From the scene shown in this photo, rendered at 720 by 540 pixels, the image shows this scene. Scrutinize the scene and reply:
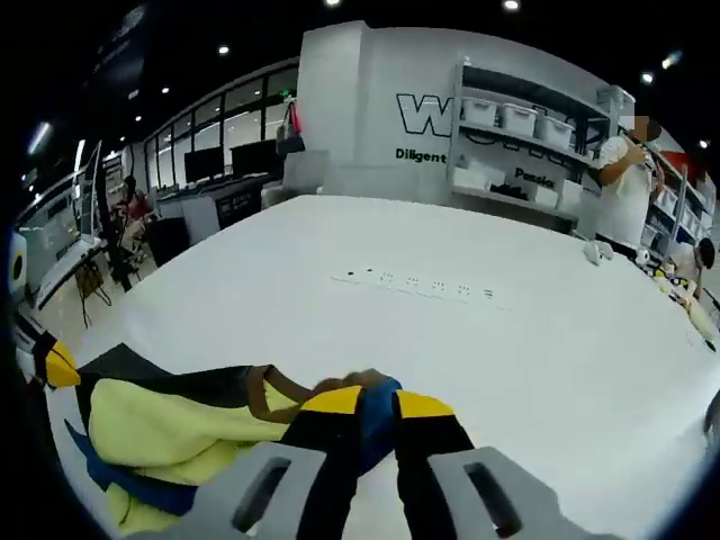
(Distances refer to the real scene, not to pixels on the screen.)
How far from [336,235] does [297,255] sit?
0.129m

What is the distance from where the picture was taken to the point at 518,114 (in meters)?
1.281

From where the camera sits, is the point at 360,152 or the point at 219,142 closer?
the point at 360,152

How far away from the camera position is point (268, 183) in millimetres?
2070

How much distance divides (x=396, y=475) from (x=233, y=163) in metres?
4.053

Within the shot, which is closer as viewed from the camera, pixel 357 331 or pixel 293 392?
pixel 293 392

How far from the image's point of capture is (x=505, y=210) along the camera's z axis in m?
2.091

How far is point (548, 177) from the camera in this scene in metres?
1.912

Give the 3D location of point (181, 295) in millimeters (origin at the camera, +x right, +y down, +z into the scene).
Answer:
(-345, 23, 322)

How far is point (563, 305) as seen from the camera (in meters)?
0.327

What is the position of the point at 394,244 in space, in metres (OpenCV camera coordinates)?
(0.044, -0.081, 0.509)

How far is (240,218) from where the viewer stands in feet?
6.323

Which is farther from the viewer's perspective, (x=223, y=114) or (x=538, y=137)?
(x=223, y=114)

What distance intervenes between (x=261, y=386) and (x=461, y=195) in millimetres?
2378

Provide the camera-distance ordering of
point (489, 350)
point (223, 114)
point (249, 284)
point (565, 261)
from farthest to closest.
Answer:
point (223, 114), point (565, 261), point (249, 284), point (489, 350)

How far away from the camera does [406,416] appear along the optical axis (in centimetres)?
8.0

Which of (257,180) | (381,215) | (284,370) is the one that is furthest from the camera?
(257,180)

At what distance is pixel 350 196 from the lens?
1021 mm

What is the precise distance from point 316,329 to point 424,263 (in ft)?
0.802

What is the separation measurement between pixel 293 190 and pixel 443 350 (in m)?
2.297

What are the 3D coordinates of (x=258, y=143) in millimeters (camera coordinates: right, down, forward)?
(-1626, -1951, 2624)

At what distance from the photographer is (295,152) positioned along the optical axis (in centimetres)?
202.1

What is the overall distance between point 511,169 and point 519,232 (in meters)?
1.968
